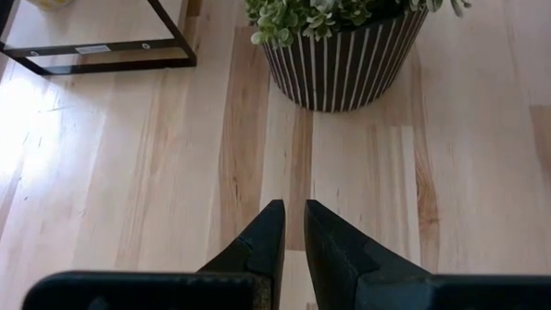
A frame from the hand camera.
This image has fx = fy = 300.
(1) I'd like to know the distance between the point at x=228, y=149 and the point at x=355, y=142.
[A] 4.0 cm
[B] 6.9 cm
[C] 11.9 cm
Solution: C
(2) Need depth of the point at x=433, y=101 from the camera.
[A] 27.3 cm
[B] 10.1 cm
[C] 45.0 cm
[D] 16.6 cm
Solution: A
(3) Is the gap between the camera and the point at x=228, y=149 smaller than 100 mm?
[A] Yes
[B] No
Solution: B
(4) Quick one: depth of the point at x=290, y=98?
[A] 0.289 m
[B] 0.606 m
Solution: A
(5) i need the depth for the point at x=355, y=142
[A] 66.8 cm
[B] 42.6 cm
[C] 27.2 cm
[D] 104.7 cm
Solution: C
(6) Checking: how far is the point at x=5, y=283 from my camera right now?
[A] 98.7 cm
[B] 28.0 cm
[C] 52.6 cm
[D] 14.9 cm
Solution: B
